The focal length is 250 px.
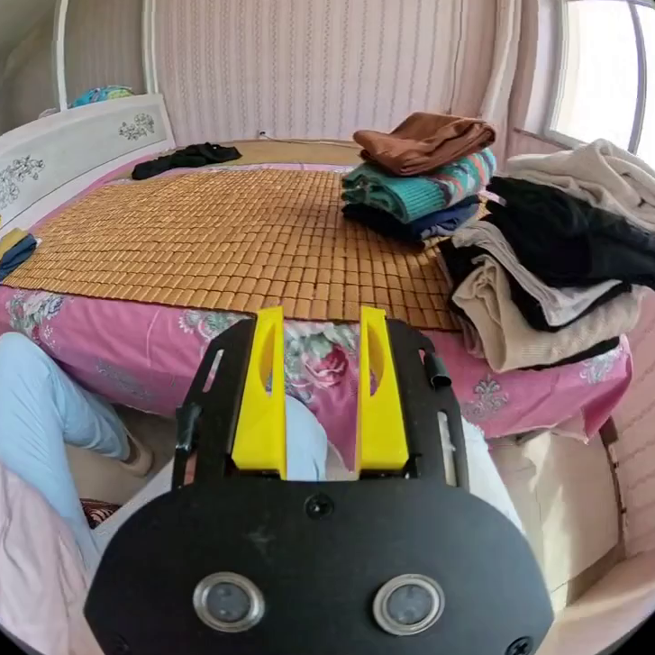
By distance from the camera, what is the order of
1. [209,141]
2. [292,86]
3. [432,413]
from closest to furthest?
[432,413] < [292,86] < [209,141]

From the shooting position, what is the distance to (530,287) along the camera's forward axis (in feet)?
0.744

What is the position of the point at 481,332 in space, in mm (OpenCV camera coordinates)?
(185, 9, 271)

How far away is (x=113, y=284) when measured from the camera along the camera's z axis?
34.2 centimetres

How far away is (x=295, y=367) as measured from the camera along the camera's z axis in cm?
28.8

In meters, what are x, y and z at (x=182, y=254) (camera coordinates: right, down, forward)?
(-0.271, -0.133, 0.412)

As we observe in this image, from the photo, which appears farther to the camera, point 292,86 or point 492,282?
point 292,86

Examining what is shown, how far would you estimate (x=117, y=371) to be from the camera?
310mm

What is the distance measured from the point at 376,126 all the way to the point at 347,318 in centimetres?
182.8

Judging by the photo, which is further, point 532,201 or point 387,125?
point 387,125

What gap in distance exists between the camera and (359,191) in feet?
1.600

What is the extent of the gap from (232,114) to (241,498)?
7.100ft

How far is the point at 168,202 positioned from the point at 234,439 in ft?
2.754

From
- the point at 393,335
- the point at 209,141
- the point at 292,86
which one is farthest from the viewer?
the point at 209,141

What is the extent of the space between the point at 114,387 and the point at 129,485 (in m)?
0.430

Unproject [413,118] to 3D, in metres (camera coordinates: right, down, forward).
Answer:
(0.215, -0.506, 0.467)

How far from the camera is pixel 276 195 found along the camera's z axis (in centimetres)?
64.2

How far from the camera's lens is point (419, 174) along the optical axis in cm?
40.0

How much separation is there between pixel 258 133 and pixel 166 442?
6.476 feet

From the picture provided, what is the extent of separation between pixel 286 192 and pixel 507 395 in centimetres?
71.7

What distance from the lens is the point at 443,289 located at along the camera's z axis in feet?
1.258

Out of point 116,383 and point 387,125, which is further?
point 387,125

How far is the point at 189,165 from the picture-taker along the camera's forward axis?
95.1cm
